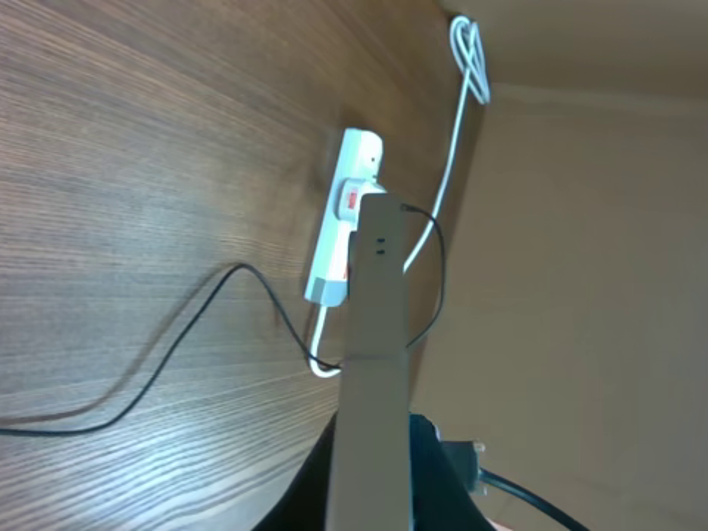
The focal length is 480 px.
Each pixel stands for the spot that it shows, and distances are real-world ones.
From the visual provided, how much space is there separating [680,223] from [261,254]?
0.647 meters

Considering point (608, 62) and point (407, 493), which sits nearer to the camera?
point (407, 493)

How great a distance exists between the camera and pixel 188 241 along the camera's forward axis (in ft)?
1.306

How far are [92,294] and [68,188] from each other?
75 millimetres

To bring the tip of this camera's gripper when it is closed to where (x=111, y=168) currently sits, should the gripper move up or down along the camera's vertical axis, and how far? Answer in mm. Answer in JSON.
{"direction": "up", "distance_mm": 99}

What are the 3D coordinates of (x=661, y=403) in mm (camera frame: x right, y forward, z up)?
(485, 716, -218)

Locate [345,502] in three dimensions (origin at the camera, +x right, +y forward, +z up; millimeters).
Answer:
(-1, 65, -32)

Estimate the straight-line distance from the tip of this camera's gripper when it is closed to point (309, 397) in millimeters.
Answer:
539

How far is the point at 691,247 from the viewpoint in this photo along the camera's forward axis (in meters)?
0.701

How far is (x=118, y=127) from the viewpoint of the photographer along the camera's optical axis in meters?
0.328

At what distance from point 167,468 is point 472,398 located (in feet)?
1.925

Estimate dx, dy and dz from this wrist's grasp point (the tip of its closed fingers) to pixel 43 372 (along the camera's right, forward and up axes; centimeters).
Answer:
(-21.1, 23.3, -3.7)

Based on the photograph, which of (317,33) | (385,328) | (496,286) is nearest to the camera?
(385,328)

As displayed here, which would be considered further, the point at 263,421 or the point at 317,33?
the point at 263,421

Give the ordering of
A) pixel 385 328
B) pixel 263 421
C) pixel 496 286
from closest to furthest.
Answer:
1. pixel 385 328
2. pixel 263 421
3. pixel 496 286

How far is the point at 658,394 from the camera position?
0.719 metres

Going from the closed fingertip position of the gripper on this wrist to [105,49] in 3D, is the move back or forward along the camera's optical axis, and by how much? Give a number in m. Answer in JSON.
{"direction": "forward", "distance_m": 0.214}

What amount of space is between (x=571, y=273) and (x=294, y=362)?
1.655 feet

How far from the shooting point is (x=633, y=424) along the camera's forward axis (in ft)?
2.409

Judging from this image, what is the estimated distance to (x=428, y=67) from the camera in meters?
0.654

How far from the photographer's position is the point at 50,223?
1.012 ft

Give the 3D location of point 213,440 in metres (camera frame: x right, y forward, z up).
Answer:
(-0.140, 0.485, -0.174)

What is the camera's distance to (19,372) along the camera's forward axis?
1.034ft

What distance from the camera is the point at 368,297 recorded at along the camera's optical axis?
93 millimetres

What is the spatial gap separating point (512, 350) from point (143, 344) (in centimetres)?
64.3

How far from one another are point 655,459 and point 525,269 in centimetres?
36.4

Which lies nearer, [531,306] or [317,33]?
[317,33]
